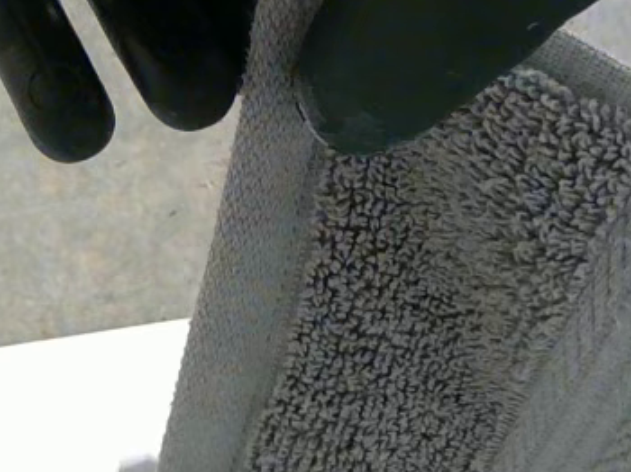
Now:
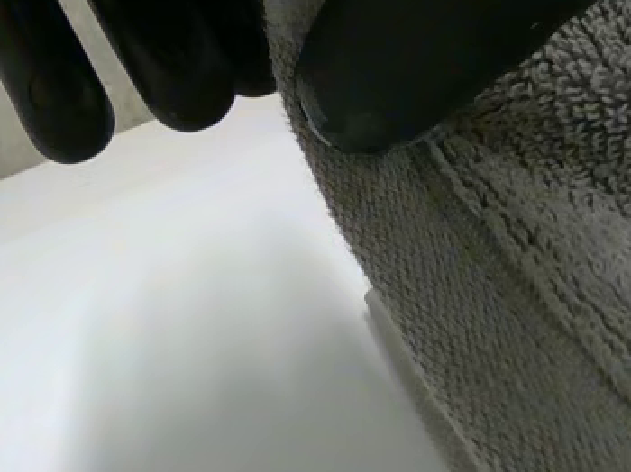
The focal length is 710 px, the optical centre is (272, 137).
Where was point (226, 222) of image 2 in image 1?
[73, 471]
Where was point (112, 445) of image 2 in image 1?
out of view
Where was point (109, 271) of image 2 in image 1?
out of view
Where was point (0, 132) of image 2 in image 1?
out of view
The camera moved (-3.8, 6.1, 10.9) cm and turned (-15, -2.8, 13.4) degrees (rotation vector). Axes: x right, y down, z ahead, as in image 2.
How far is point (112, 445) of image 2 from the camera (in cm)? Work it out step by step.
Same point in image 1: out of view, so can't triangulate
Depth ≈ 22.0 cm
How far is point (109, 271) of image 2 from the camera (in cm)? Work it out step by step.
Same point in image 1: out of view, so can't triangulate
Depth ≈ 34.2 cm
